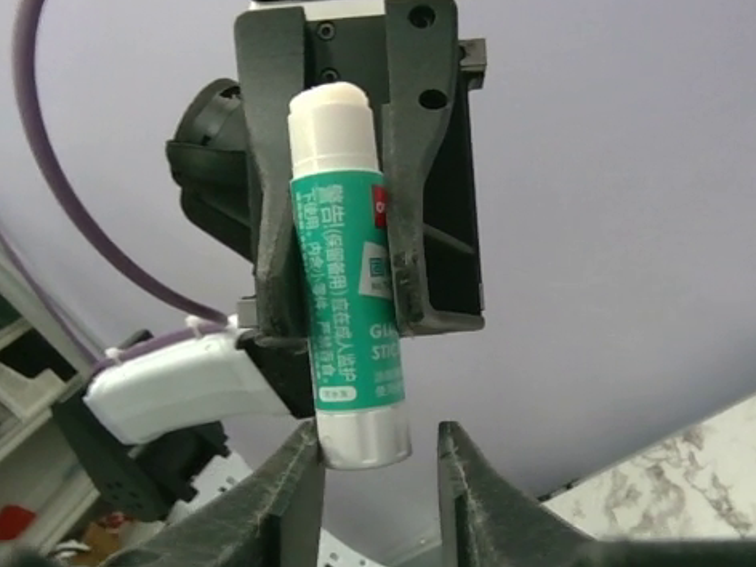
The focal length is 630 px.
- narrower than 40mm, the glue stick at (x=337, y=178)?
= yes
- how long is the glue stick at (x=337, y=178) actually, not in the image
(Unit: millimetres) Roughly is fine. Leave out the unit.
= 75
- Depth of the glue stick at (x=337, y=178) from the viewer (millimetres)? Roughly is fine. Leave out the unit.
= 121
